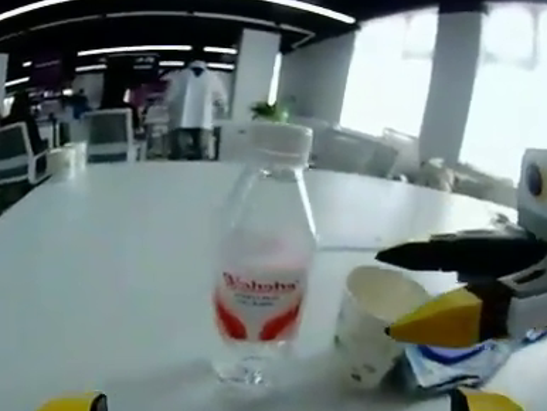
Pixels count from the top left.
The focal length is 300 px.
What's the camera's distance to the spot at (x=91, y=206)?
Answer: 0.489 m from the camera.
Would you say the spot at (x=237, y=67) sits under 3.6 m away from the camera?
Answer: no
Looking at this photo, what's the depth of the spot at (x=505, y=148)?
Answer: About 1.953 m from the camera.
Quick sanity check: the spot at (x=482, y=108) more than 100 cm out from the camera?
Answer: yes
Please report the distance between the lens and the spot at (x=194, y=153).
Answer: The camera is 2.786 m from the spot at (x=194, y=153).
